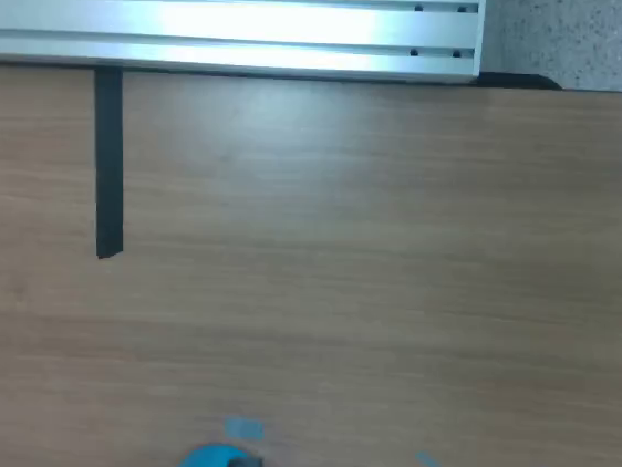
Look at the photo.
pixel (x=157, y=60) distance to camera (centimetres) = 50.4
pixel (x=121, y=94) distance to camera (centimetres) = 56.0
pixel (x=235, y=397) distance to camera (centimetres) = 58.6
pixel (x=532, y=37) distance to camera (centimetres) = 115.7
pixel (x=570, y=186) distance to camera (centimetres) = 53.1
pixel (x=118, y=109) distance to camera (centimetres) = 56.0
